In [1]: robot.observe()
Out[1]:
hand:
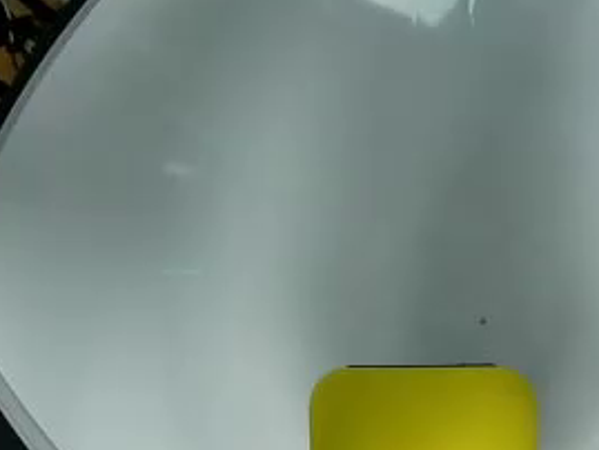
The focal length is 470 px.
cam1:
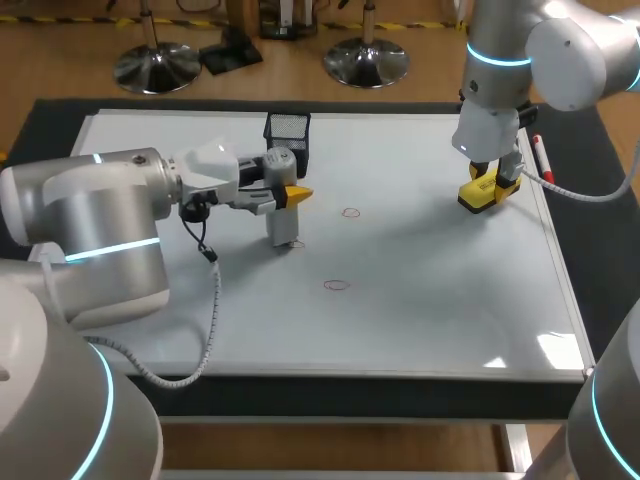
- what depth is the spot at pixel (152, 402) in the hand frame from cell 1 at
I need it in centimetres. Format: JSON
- {"answer_cm": 17.9}
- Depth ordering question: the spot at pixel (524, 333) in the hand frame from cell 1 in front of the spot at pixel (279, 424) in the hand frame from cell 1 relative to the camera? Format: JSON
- {"answer": true}
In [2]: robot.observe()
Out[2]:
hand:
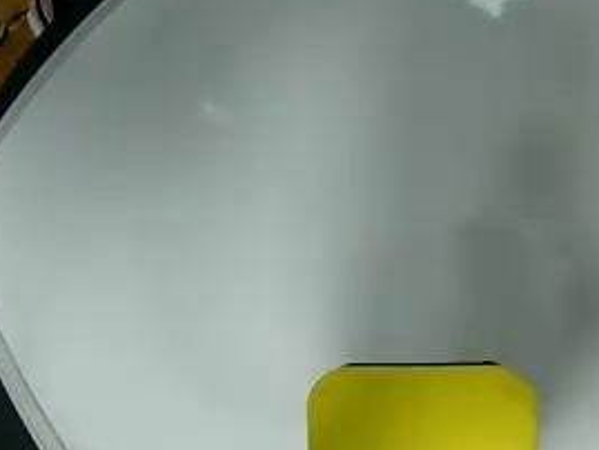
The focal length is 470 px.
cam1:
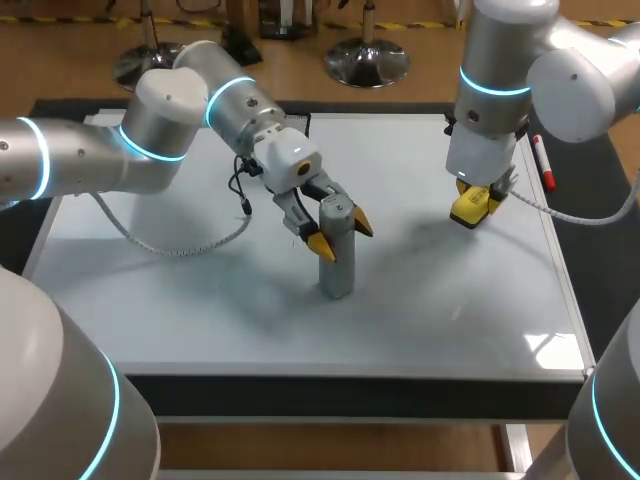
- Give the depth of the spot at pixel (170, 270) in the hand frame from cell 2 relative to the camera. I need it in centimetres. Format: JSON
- {"answer_cm": 18.7}
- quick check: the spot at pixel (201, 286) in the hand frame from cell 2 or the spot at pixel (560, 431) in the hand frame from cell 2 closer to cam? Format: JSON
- {"answer": "spot at pixel (560, 431) in the hand frame from cell 2"}
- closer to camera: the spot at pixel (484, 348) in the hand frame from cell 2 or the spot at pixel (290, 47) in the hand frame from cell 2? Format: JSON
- {"answer": "spot at pixel (484, 348) in the hand frame from cell 2"}
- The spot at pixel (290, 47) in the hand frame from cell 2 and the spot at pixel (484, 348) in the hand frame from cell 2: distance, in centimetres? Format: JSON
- {"answer_cm": 14.5}
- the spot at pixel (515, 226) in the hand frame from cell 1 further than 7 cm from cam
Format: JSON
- {"answer": true}
